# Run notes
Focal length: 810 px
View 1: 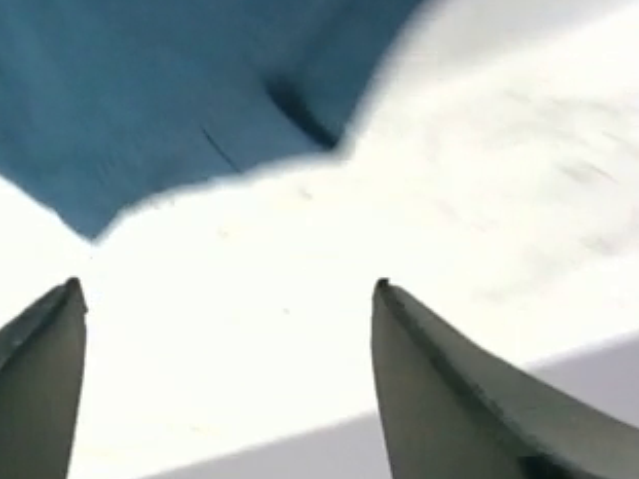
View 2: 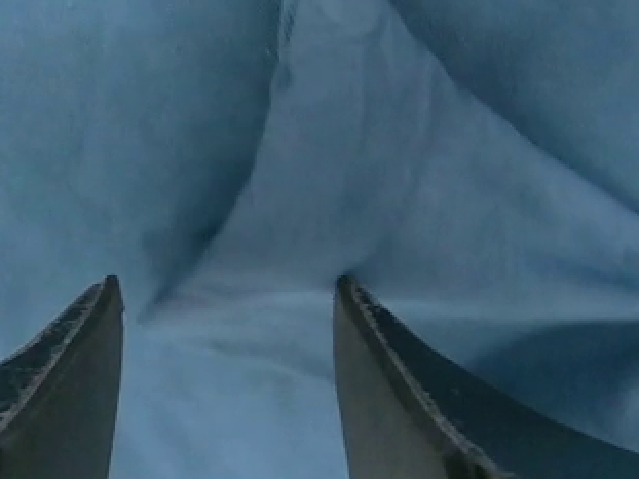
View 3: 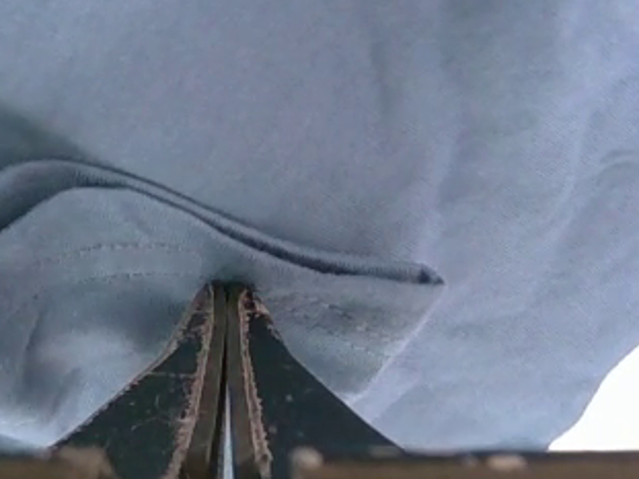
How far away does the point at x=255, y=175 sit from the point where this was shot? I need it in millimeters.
139

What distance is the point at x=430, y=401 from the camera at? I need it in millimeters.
202

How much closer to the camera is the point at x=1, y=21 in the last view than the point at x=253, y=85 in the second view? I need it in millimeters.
36

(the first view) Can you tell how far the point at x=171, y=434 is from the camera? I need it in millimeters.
309

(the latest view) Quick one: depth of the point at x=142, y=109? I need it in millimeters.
123

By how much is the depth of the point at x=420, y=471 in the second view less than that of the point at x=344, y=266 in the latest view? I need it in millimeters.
78

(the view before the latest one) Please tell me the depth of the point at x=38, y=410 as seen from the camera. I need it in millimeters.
87

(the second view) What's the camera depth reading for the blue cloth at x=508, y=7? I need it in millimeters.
143

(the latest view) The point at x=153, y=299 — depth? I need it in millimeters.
144

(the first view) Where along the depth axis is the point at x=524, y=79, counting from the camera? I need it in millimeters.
194

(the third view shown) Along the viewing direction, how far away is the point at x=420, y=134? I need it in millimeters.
151

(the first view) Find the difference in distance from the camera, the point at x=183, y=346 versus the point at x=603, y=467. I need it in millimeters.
188

